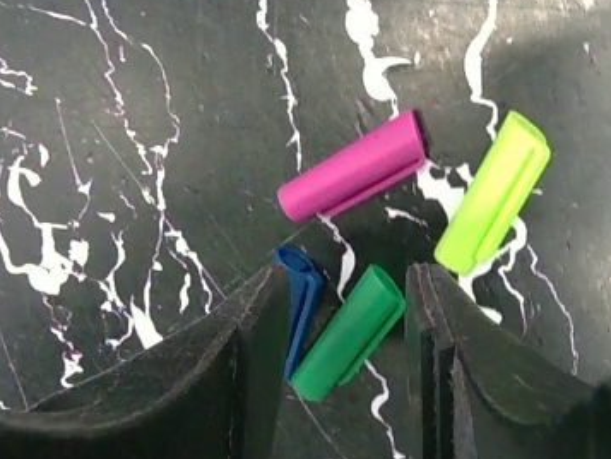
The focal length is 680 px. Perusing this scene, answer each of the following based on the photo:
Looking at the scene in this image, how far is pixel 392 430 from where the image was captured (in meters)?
0.19

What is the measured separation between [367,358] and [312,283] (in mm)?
28

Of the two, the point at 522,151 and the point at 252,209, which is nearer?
the point at 522,151

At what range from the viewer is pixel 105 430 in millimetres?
49

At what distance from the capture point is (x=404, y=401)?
0.19m

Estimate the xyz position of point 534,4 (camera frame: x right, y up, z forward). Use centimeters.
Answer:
(5.6, 5.5, 15.7)

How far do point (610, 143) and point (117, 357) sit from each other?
6.16 inches

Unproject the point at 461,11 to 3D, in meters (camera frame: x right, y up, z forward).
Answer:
(0.039, 0.055, 0.163)

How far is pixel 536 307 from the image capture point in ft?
0.57

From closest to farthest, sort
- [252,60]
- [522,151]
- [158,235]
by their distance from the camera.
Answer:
[522,151] → [252,60] → [158,235]

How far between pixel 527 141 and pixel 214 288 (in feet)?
0.32

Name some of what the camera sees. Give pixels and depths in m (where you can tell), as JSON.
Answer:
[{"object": "yellow cap", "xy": [493, 192], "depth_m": 0.160}, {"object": "green cap", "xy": [348, 333], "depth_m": 0.181}, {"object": "pink cap", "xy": [353, 165], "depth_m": 0.170}, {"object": "blue cap", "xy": [300, 307]}]

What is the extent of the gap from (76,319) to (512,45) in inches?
6.00

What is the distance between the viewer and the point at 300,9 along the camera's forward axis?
0.17 m

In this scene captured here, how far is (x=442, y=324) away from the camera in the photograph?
102mm

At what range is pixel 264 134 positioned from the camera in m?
0.19

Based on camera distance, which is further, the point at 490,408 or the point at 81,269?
the point at 81,269

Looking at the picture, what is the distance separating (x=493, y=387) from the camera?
3.01 inches
